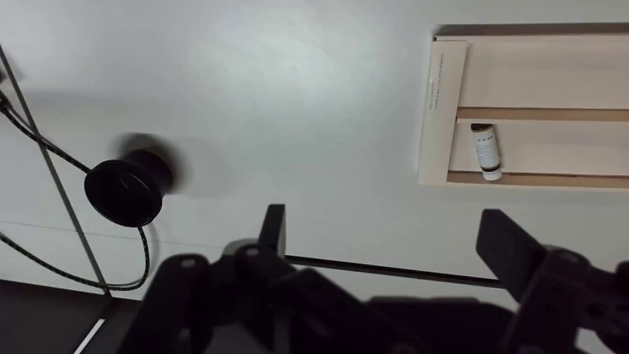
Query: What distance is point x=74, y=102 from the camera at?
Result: roughly 42.5 cm
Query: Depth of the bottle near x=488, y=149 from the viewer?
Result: roughly 36.9 cm
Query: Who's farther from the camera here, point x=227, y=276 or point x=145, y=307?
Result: point x=227, y=276
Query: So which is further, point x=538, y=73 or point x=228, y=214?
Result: point x=228, y=214
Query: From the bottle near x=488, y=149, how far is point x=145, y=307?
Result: roughly 36.0 cm
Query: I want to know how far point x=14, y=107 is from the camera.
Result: roughly 43.3 cm
